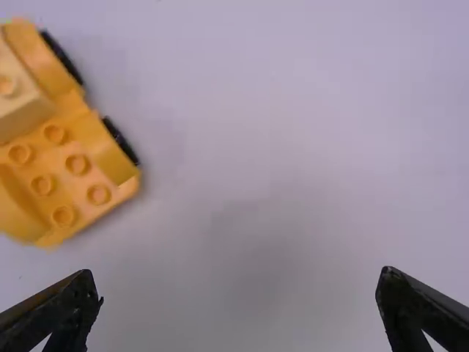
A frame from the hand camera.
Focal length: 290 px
The gripper's remaining advance to be level with the paler yellow block at <15, 95> is 4 centimetres.
The lateral shift required before the jaws line up with the paler yellow block at <15, 95> is 8 centimetres to the left.
Seen from the hand camera, aiming at the paler yellow block at <15, 95> calls for a shift up.
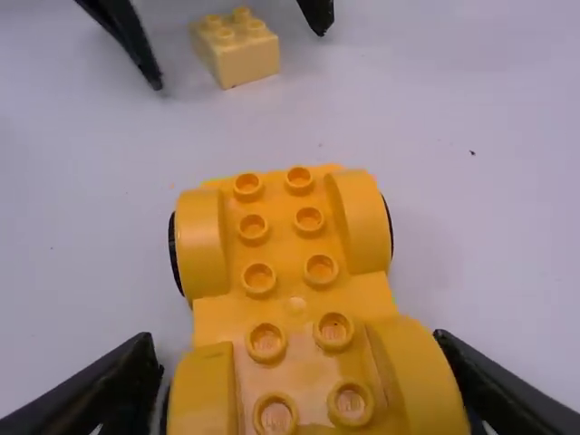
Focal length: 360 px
The gripper's remaining advance to be level with the brick is 11 centimetres.
The lateral shift required before the jaws line up with the brick is 3 centimetres to the left.
Seen from the hand camera, aiming at the brick calls for a shift up.
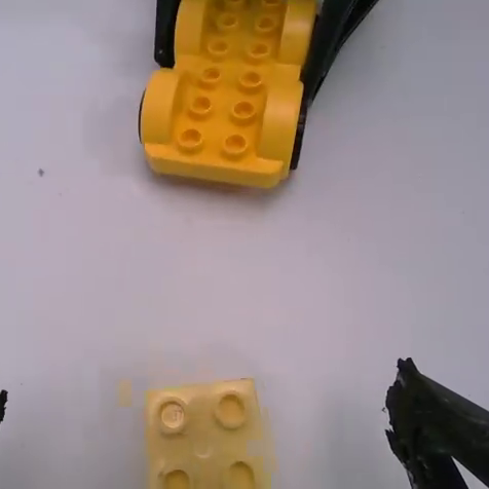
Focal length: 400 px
Seen from the hand camera, aiming at the pale block at <200, 437> calls for a shift down.
